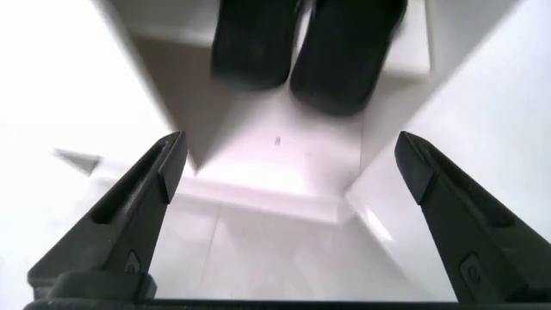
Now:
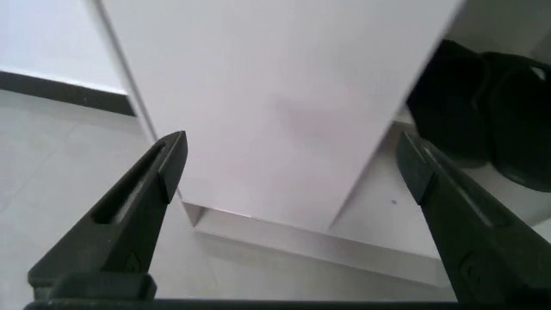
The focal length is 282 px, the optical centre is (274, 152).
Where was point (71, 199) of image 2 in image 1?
out of view
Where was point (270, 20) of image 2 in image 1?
out of view
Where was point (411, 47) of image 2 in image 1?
out of view
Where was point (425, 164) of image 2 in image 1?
on the gripper
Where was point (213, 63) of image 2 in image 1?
out of view
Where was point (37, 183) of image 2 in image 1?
out of view
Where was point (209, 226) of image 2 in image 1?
[104, 175]
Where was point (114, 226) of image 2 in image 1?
on the gripper
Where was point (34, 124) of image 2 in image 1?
out of view
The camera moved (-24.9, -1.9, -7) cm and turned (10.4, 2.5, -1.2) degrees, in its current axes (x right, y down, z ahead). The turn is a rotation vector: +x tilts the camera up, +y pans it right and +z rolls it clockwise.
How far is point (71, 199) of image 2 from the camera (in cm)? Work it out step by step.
In image 1: out of view, so can't triangulate
Depth ≈ 66.4 cm
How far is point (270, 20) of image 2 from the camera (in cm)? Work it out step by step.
In image 1: out of view, so can't triangulate
Depth ≈ 22.8 cm
